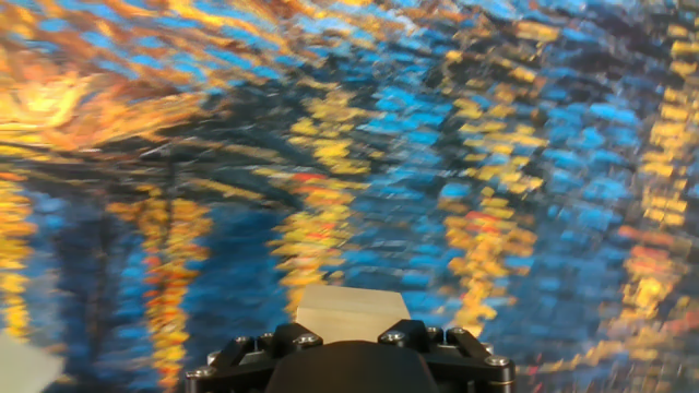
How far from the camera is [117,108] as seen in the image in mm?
382

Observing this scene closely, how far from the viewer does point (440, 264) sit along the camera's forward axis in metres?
0.403

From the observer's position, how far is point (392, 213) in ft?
1.300

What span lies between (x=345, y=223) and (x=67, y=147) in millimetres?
225

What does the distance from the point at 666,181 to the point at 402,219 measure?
0.692ft

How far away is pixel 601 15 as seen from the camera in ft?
1.216

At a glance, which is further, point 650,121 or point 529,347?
point 529,347

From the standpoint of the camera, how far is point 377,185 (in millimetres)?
392

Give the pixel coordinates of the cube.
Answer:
[348, 309]

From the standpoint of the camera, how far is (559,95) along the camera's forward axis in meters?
0.381

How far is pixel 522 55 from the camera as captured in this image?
376 mm

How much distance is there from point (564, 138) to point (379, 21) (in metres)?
0.169

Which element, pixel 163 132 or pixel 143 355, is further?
pixel 143 355

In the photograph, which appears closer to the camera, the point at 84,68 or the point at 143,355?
the point at 84,68

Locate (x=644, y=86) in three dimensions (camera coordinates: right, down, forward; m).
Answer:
(0.223, -0.090, 0.379)

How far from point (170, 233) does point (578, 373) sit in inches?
14.15

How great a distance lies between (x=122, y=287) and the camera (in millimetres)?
405

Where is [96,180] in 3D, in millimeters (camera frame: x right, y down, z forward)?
(-203, -18, 391)
